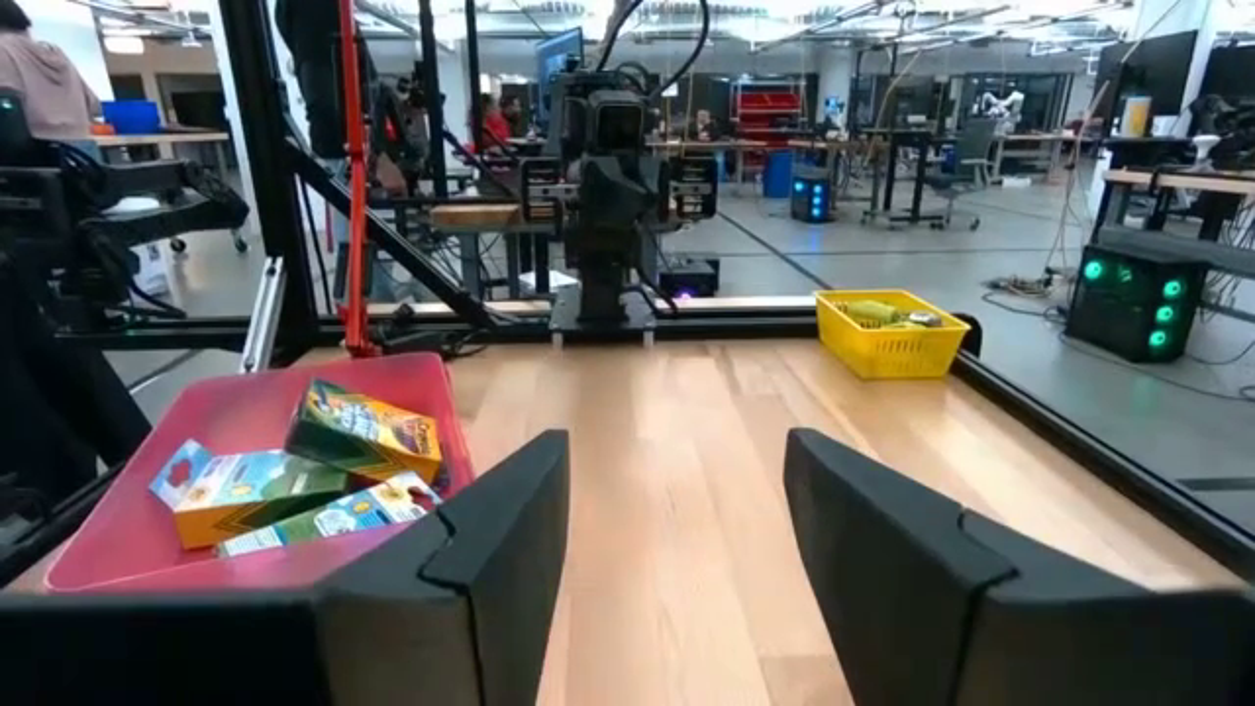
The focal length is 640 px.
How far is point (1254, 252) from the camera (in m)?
2.922
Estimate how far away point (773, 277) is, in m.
3.852
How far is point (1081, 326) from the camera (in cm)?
331.7
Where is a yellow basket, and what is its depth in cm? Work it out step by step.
Pixel: (893, 328)
Opposite edges: (818, 335), (965, 335)
Size in pixels = 965 − 818 = 147 px
True size ≈ 15.4 cm
Depth = focal length × true size / size in pixels = 640 × 15.4 / 147 = 67.0 cm
